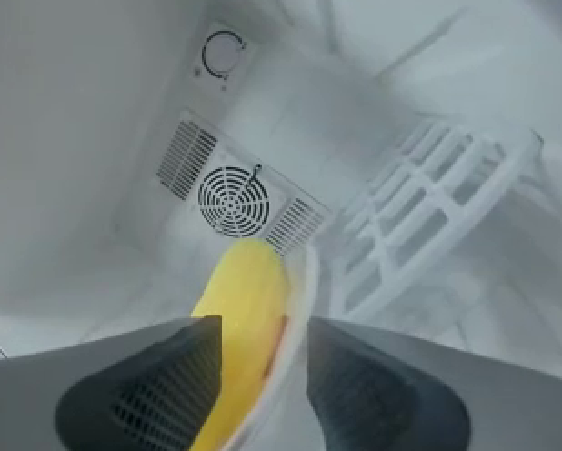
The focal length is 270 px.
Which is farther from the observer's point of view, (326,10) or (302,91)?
(302,91)

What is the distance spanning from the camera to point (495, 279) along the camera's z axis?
0.778 ft

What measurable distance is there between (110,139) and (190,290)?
0.223 meters

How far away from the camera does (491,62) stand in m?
0.054

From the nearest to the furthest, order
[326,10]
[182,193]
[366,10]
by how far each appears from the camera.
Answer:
[366,10] → [326,10] → [182,193]

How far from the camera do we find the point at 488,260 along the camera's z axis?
0.820 ft

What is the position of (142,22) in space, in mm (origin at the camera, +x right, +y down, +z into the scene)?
(-108, -157, 164)

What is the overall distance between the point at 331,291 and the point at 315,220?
0.467 ft

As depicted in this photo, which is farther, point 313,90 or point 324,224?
point 324,224

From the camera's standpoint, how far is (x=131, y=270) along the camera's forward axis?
34.9cm

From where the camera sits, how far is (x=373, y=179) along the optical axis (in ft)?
0.717

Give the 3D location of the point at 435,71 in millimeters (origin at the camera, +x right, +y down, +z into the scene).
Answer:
(60, -56, 88)

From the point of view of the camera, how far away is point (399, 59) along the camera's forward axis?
10.2 centimetres

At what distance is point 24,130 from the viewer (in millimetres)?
141

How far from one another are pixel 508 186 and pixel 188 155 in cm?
27.9

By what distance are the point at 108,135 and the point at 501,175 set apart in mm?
296

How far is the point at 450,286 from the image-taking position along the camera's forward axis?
27.6 centimetres
